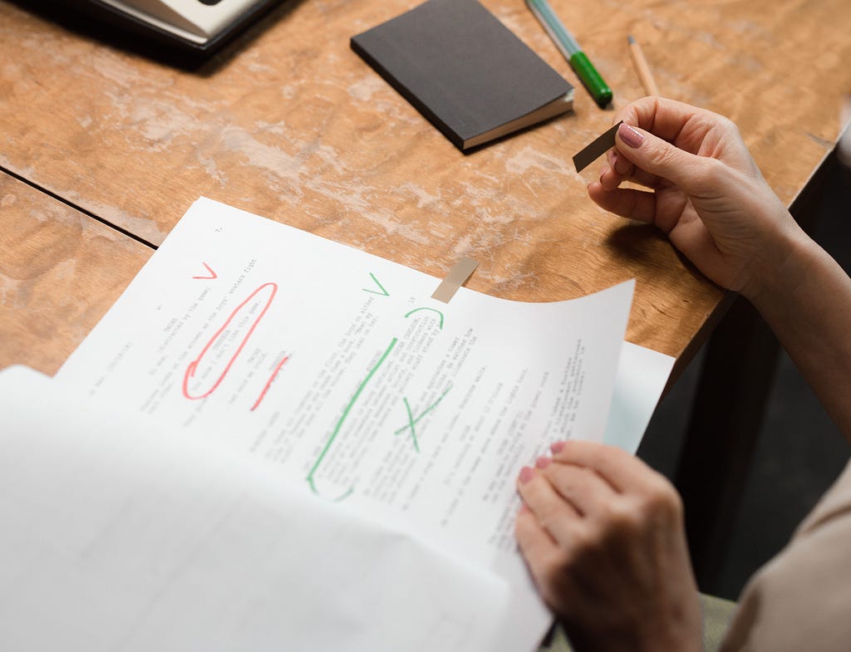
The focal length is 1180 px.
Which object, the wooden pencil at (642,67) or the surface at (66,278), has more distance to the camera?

It's the wooden pencil at (642,67).

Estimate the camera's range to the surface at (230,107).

It's about 0.962 m away.

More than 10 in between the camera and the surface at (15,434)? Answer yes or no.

Yes

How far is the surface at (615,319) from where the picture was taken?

Roughly 0.802 m.

